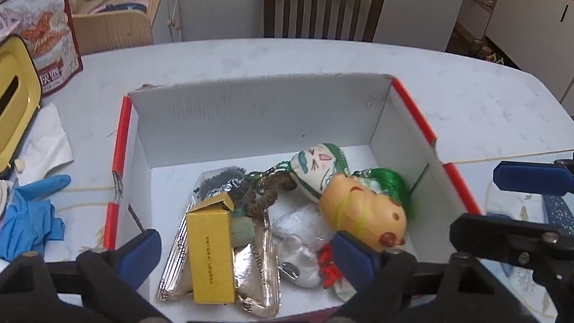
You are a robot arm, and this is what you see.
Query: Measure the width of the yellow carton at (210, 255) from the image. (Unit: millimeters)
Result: 32 millimeters
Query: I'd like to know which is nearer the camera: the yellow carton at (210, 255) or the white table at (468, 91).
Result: The yellow carton
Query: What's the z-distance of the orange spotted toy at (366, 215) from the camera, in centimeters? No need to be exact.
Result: 22 centimeters
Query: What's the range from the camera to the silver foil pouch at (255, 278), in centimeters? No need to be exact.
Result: 25 centimeters
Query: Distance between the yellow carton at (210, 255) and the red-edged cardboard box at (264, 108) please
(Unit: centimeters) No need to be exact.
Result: 16 centimeters
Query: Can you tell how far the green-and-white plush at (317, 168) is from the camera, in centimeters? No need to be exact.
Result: 28 centimeters
